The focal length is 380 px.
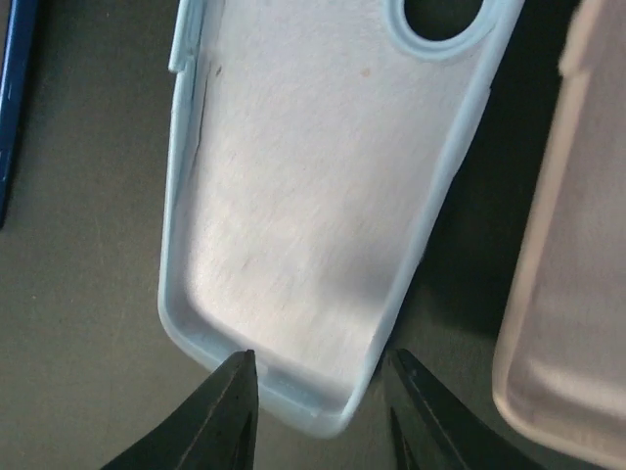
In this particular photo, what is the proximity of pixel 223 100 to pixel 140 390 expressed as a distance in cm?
14.0

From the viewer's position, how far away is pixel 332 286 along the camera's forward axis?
113 millimetres

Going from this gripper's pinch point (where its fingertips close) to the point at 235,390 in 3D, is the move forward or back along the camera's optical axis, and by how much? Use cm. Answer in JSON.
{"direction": "back", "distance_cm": 2.2}

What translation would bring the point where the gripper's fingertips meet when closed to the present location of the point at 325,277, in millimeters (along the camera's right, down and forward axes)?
(2, -21, 17)

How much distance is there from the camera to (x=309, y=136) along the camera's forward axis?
0.333 ft

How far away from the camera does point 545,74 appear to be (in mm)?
78

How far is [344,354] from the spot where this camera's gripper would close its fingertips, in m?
0.03

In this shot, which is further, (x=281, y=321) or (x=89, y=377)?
(x=89, y=377)

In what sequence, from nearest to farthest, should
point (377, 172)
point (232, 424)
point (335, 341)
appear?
point (232, 424), point (377, 172), point (335, 341)

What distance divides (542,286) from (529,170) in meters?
0.03

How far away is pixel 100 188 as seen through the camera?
0.15 meters

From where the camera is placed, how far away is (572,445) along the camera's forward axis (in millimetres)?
91

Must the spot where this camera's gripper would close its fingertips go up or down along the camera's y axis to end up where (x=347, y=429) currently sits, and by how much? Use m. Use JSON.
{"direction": "down", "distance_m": 0.033}

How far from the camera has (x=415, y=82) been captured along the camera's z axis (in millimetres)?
87

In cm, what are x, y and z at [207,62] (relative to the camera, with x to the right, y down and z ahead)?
(-2.9, -4.9, 10.8)

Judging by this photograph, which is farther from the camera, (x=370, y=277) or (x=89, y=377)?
(x=89, y=377)

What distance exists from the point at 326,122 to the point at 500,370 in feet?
0.25

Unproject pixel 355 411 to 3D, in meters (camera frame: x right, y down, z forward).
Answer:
(0.015, 0.058, 0.127)

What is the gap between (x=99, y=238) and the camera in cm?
15.5

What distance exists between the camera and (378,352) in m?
0.11

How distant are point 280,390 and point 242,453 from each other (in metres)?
0.05

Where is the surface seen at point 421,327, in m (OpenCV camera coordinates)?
(0.031, 0.025, 0.107)

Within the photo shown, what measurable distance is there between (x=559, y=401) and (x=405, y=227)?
0.188 feet

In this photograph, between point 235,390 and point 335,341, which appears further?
point 335,341

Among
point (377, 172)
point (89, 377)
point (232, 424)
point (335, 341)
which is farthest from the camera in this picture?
point (89, 377)

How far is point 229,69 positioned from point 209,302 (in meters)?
0.08

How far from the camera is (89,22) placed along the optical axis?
0.408ft
